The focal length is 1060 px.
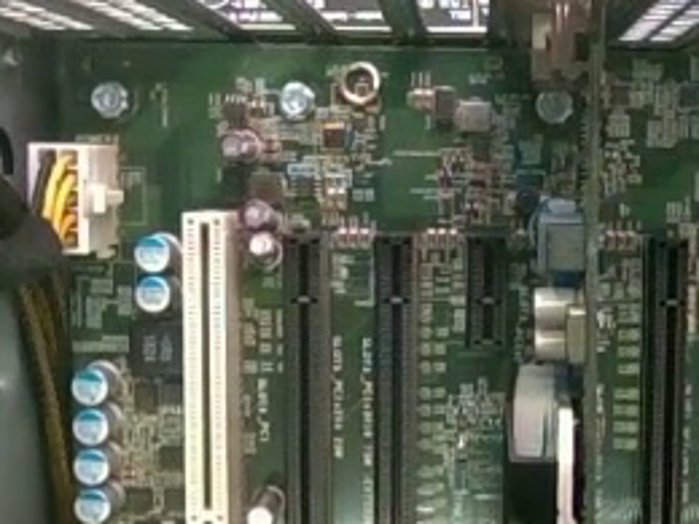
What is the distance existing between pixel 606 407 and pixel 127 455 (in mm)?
110

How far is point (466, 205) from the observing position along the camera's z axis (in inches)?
9.50

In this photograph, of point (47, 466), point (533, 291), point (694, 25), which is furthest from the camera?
point (47, 466)

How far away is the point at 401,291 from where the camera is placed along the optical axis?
243mm

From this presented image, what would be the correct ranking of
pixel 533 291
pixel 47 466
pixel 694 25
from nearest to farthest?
pixel 694 25
pixel 533 291
pixel 47 466

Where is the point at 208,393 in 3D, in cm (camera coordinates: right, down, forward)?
(-3.0, 2.9, 24.1)

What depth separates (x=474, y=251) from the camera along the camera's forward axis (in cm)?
23.9

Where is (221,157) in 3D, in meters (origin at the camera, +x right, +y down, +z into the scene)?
(-0.028, -0.024, 0.247)

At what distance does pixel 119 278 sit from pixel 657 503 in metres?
0.133

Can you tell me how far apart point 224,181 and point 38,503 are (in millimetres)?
85

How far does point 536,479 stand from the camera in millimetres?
240

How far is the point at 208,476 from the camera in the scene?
24.2cm

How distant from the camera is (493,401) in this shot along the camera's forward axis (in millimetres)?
244

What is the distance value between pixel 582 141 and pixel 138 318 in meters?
0.108

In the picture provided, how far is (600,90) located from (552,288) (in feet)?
0.149

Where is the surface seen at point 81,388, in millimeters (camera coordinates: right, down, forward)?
(-58, 28, 248)

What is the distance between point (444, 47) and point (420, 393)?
0.261 ft

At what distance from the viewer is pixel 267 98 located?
0.245m

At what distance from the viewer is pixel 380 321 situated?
24.4cm

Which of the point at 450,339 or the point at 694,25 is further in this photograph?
the point at 450,339

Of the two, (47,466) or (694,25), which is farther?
(47,466)

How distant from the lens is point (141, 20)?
0.219m
